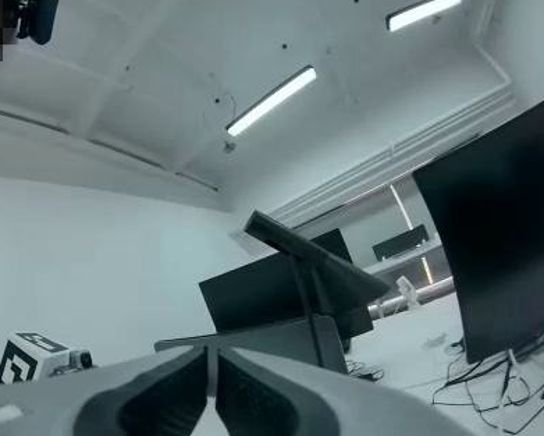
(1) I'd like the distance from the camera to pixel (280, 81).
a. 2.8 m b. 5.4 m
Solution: a. 2.8 m
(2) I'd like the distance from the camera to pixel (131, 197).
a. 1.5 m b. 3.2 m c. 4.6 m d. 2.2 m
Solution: d. 2.2 m
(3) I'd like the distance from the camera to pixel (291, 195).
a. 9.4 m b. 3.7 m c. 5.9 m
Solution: b. 3.7 m
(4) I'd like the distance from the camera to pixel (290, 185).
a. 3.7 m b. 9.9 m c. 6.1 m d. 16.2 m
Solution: a. 3.7 m
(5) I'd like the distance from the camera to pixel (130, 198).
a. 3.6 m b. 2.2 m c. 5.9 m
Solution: b. 2.2 m
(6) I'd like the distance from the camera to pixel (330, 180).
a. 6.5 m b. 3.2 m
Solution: b. 3.2 m
